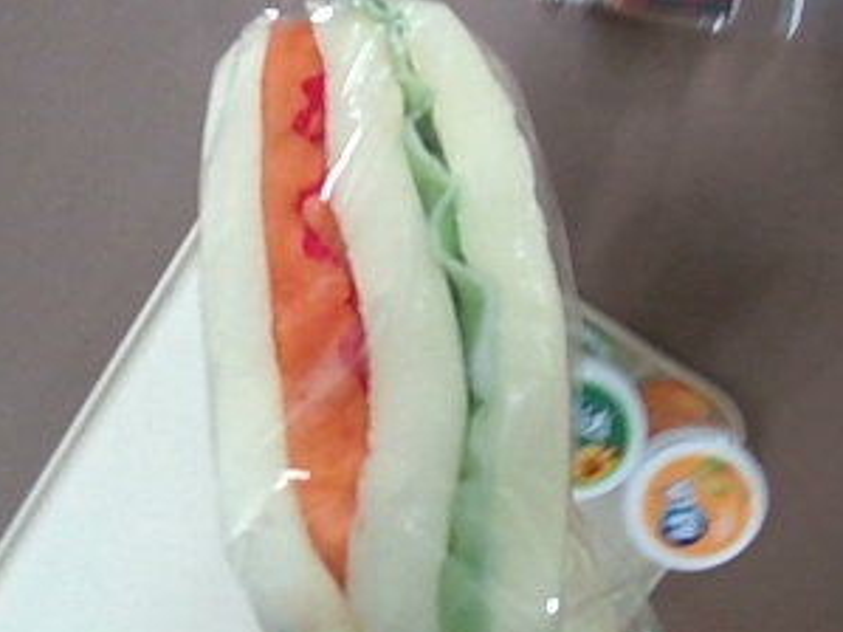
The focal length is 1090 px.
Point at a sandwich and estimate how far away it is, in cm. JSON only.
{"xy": [382, 260], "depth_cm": 13.8}
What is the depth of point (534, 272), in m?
0.141
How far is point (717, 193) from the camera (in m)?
0.482
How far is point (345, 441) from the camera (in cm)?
13.1
